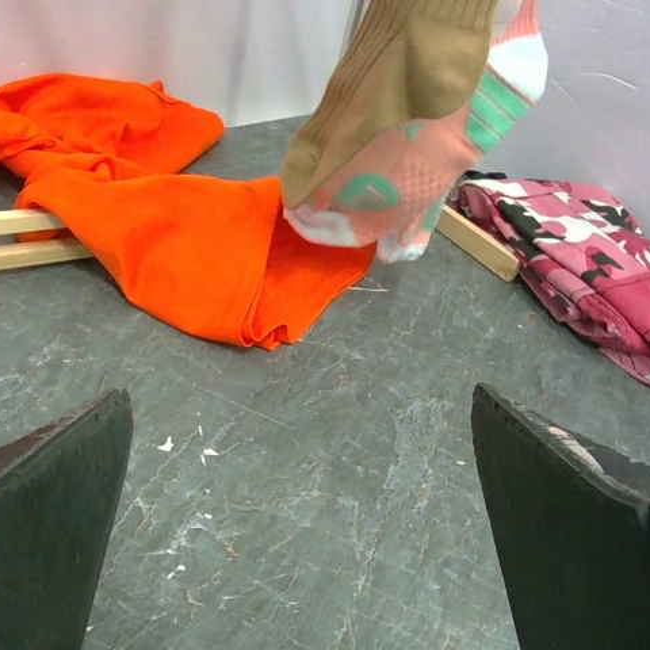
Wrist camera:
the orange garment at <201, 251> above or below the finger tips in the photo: above
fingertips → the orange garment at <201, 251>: 0.314 m
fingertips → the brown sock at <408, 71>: 0.287 m
